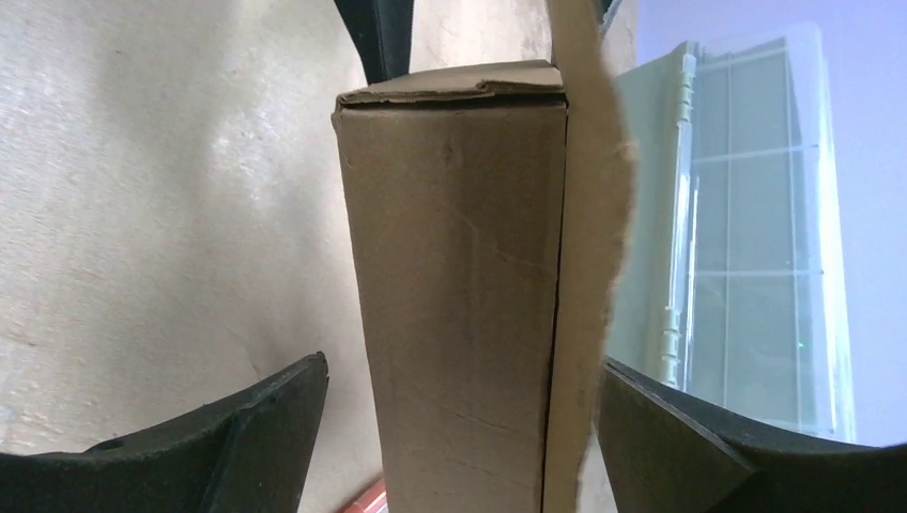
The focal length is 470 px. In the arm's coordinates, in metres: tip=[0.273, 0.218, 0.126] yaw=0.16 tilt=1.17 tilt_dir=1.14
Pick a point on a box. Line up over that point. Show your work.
Box: at (489, 171)
Where the gripper would land: (456, 344)
Error right in the picture ≈ -0.028 m (as if seen from straight overhead; perspective puts the point's pixel right of the landing spot)
Error up in the picture ≈ 0.045 m
Picture right, in the arm's axes = (cos(yaw), sin(yaw)) = (cos(0.16), sin(0.16)) = (0.987, 0.159)
Picture up, in the arm's axes = (-sin(yaw), cos(yaw)) = (-0.159, 0.987)
Move = error right × picture right + error up × picture up = -0.028 × (0.987, 0.159) + 0.045 × (-0.159, 0.987) = (-0.035, 0.040) m
New position = tip + move = (0.273, 0.218) + (-0.035, 0.040) = (0.238, 0.258) m
Length of the move = √((-0.035)² + 0.040²) = 0.053 m
Lined up to begin with (within 0.02 m)? 0.053 ≥ 0.02, so no
